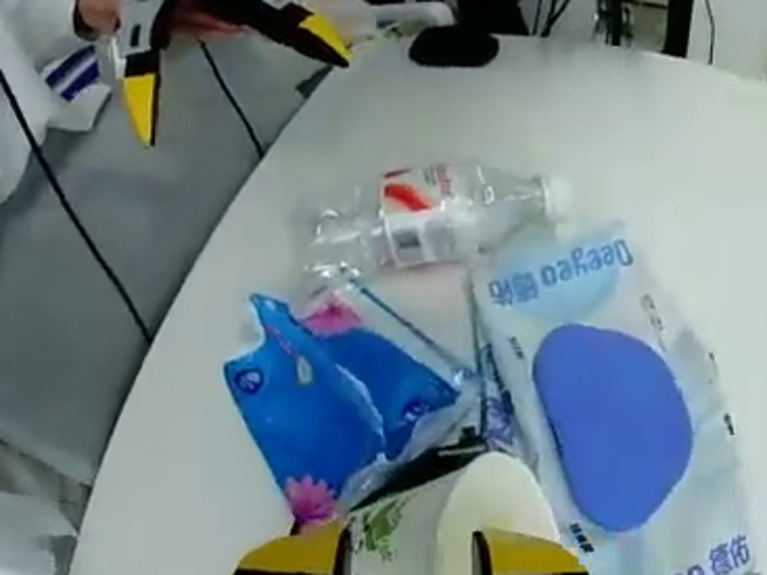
Q1. Teleop here, how wide is the bottle so I can set the jaws?
1. 0.12m 2. 0.06m
A1. 2. 0.06m

Q2. How far from the camera would you say the paper cup is?
1. 0.39m 2. 0.13m 3. 0.23m
A2. 2. 0.13m

Q3. Judging from the image, how far is the bottle @ (442, 212) from the paper cup @ (412, 536)?
1. 0.35m 2. 0.17m 3. 0.09m
A3. 2. 0.17m

